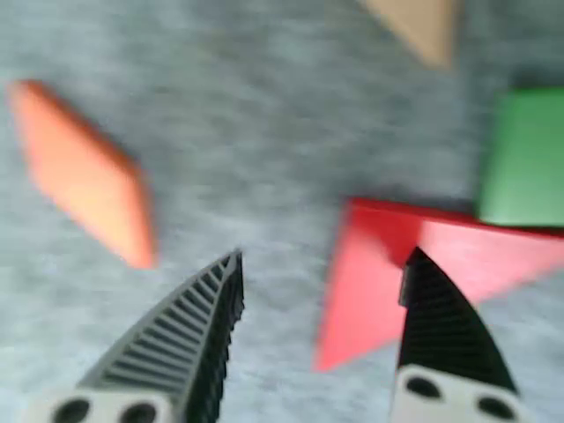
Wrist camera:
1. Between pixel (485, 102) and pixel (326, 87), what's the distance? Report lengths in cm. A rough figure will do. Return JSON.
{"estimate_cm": 4}
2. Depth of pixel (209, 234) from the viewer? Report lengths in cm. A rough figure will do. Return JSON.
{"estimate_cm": 14}
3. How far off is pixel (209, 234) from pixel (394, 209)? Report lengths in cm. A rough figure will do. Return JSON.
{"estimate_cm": 6}
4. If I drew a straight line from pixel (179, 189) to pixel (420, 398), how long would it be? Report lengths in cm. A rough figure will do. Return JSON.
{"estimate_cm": 9}
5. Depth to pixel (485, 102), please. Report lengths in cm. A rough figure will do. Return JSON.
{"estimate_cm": 11}
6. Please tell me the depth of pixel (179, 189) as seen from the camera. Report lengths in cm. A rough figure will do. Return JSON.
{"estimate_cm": 13}
